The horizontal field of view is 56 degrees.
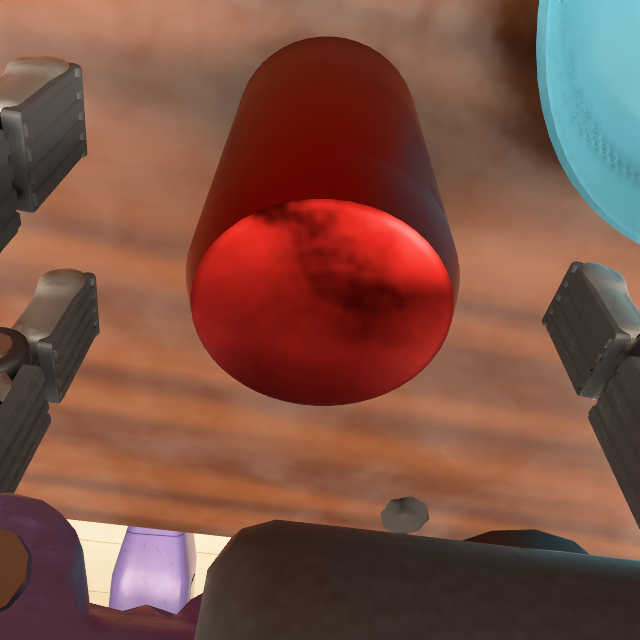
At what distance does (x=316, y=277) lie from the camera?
0.132 m

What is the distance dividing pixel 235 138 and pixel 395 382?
7.7 centimetres

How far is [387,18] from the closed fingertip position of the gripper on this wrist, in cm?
9.9

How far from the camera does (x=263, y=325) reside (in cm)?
14.0

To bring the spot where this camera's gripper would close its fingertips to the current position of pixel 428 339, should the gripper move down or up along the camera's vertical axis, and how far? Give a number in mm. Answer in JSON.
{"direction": "down", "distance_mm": 19}

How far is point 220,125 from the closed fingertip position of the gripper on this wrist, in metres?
0.099

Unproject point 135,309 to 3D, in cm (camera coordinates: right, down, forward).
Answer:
(-8.5, -0.5, 27.9)

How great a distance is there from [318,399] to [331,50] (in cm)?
11.1

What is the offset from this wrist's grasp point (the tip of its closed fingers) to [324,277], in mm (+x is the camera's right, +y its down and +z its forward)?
(-2, 5, -22)

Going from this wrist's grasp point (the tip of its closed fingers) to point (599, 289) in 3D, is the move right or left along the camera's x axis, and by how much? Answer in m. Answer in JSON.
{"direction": "right", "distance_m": 0.064}

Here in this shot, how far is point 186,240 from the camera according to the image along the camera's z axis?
0.837 ft

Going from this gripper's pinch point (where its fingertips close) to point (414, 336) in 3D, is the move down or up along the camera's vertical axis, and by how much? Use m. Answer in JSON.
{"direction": "down", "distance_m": 0.018}

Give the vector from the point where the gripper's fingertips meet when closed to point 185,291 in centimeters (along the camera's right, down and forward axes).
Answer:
(-6.3, 0.2, 11.8)

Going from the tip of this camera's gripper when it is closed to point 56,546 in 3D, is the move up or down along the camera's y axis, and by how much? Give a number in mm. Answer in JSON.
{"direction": "down", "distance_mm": 32}

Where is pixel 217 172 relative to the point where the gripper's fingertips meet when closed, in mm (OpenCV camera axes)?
(-30, -24, 3)

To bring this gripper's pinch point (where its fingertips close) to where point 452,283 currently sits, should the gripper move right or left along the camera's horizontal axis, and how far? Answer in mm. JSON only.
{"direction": "right", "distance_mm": 26}

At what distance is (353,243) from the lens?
12.6cm

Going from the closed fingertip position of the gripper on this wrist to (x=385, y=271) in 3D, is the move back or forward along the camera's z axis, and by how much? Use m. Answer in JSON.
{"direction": "back", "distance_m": 0.023}

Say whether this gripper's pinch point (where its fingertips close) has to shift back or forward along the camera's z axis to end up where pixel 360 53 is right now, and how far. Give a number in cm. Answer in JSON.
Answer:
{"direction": "forward", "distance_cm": 4.1}

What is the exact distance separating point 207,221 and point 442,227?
52 millimetres
